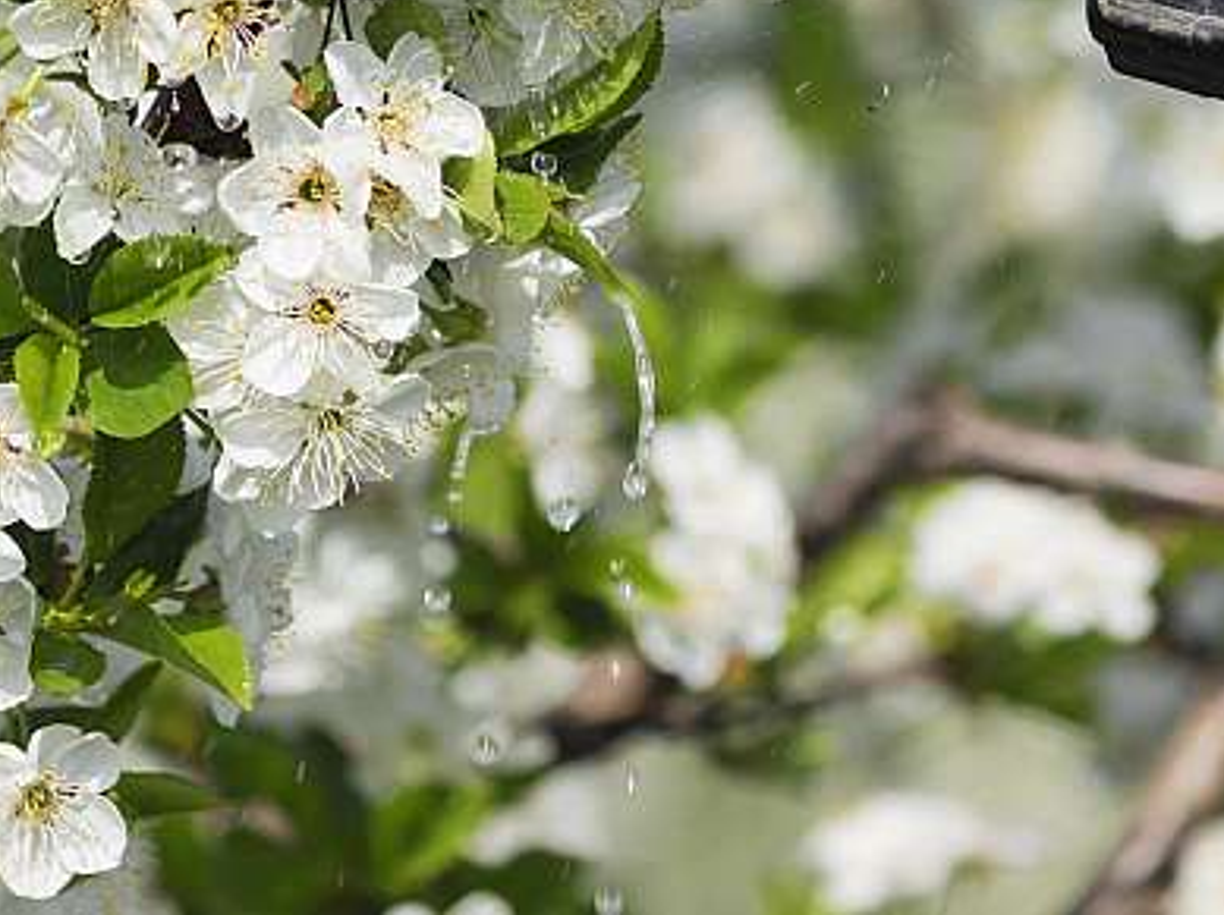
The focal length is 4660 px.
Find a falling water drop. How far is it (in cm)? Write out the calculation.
Pixel: (646, 404)
Edges: (624, 297), (640, 498)
Size in pixels = √((640 − 624)² + (498 − 297)²) = 202 px
Real size ≈ 3.4 cm
Depth = focal length × real size / size in pixels = 4660 × 3.4 / 202 = 78.4 cm
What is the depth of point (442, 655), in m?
1.085
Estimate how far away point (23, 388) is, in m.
0.713
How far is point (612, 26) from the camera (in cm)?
73.7
